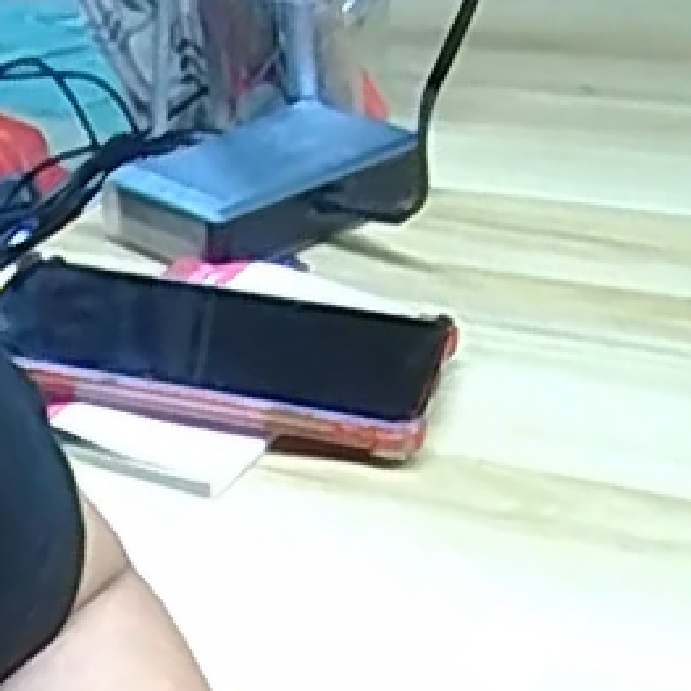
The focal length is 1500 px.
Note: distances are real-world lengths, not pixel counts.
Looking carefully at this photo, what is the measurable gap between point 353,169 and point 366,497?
8.06 inches

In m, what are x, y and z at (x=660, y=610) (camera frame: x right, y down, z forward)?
(0.088, 0.075, 0.431)

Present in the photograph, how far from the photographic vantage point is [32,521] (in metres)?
0.28

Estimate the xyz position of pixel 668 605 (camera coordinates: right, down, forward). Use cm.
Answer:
(9.1, 7.3, 43.2)

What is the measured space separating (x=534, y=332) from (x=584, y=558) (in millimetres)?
142

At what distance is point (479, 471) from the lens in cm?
48.4

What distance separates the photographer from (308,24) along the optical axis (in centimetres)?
71.9

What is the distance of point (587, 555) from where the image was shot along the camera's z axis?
451 mm

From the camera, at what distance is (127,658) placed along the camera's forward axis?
28.7 centimetres

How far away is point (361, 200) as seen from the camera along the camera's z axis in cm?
63.0

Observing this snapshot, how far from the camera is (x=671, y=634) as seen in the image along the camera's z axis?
1.389ft

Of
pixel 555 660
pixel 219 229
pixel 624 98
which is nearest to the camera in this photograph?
pixel 555 660

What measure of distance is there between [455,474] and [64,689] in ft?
0.75

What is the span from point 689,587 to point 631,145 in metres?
0.34

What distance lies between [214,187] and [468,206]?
0.12 meters

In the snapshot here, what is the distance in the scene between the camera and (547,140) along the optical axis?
2.519ft

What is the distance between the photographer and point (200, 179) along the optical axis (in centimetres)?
64.7

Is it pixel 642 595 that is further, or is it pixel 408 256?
pixel 408 256

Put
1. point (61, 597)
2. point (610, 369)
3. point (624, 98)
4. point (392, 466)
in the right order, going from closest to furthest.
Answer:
point (61, 597) < point (392, 466) < point (610, 369) < point (624, 98)

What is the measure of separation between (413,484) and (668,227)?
0.23 metres

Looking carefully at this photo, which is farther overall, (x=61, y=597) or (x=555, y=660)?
(x=555, y=660)

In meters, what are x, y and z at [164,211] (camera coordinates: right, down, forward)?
(-0.076, -0.056, 0.626)

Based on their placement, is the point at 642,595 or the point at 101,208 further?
the point at 101,208
